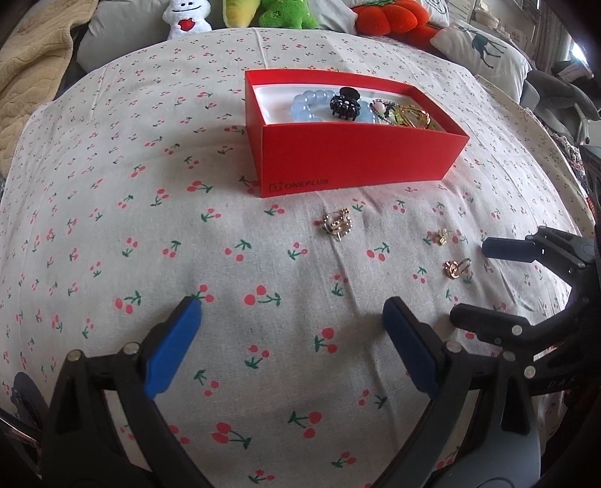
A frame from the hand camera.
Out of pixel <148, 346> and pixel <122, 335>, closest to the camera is pixel <148, 346>.
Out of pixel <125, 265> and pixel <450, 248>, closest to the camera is pixel <125, 265>.
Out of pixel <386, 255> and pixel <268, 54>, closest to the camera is pixel <386, 255>.
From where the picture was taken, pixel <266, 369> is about 0.10 m away.
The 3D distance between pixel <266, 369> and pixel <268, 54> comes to 0.40 m.
